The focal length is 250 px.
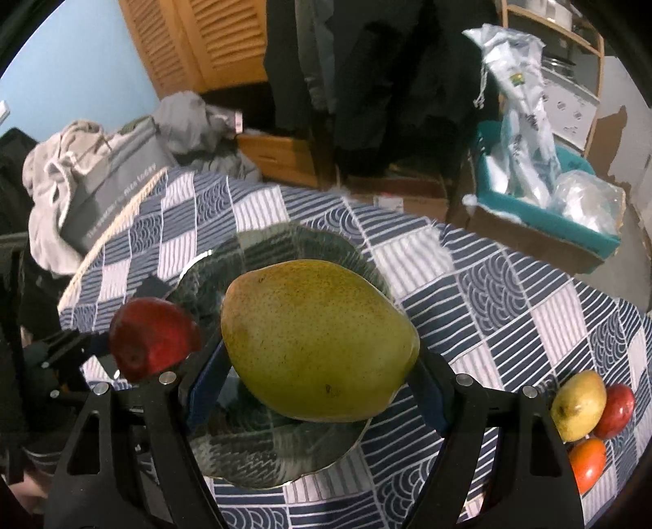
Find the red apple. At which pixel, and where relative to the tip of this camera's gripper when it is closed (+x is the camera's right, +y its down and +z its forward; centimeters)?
(153, 338), offset (-10.2, 1.1, 0.0)

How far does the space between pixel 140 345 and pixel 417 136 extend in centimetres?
59.8

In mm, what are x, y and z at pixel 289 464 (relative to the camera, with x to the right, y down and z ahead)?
(-21, 166, 158)

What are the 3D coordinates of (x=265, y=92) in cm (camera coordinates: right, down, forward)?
(-16.6, -57.6, 69.8)

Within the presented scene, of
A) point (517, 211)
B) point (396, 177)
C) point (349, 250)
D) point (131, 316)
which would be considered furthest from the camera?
point (396, 177)

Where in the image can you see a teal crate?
(549,216)

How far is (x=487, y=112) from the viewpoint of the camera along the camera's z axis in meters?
0.364

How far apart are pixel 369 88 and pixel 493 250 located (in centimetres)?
34.9

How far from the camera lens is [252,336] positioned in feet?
0.279

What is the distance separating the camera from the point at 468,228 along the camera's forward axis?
0.396 meters

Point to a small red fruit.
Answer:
(620, 411)

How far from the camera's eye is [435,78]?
351 millimetres

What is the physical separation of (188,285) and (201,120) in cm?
60.5

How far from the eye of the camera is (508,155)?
0.329 m

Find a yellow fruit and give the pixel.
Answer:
(579, 403)

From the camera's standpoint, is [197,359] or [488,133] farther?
[488,133]

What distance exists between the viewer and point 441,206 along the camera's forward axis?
0.566 meters

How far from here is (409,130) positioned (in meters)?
0.476

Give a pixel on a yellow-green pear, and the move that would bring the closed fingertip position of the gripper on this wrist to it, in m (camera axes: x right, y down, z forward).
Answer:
(318, 338), offset (0.000, -0.012, -0.049)

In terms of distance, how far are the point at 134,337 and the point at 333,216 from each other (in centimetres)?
24.1

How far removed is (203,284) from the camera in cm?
29.4

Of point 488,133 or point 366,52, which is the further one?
point 488,133
